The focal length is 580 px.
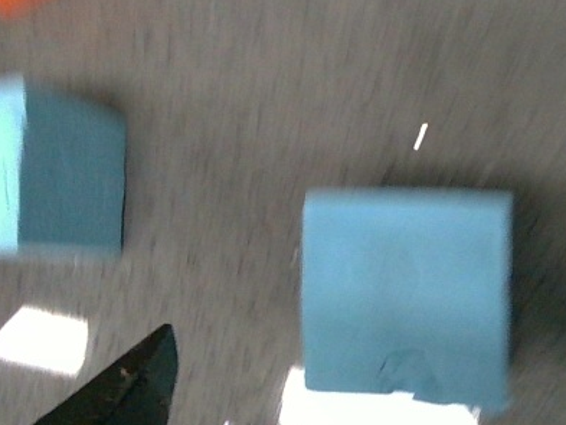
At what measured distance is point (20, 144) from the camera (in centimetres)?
20.4

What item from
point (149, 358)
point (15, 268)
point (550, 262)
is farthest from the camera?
point (15, 268)

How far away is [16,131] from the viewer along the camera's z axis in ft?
0.67

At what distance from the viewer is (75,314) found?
259 millimetres

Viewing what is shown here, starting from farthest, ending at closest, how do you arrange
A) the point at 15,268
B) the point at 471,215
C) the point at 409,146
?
the point at 15,268, the point at 409,146, the point at 471,215

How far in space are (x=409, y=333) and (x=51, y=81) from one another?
209 millimetres

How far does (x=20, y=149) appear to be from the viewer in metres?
0.20

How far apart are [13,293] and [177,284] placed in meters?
0.08

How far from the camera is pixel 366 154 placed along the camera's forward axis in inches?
8.73

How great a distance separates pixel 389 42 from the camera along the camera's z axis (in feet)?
0.73

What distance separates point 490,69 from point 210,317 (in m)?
0.15

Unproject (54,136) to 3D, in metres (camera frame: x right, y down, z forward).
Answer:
(-0.082, -0.028, 0.218)

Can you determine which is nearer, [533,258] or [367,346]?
[367,346]

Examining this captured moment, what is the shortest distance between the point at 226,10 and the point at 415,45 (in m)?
0.08

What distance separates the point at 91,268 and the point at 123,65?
9.0 cm

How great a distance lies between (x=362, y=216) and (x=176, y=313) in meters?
0.12

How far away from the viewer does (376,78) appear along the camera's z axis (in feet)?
0.73

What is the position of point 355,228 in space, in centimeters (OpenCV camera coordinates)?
(2.0, 0.4, 15.7)

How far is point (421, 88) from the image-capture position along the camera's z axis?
0.713 feet

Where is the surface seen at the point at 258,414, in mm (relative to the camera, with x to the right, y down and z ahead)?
(-9, 79, 226)

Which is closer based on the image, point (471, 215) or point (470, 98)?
point (471, 215)

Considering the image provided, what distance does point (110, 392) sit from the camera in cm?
8.3

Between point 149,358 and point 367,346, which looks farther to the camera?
point 367,346
